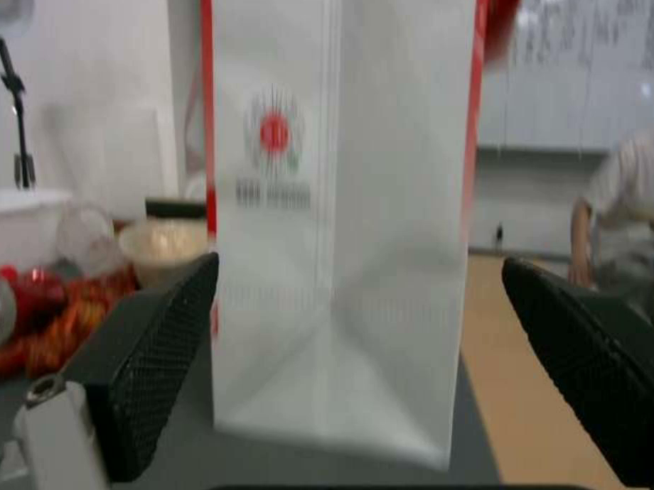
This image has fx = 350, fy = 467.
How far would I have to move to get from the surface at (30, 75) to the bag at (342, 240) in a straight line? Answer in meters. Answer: 1.027 m
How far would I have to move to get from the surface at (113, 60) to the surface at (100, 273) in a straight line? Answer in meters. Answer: 0.500 m
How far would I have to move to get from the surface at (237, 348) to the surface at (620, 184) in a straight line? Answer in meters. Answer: 1.842 m
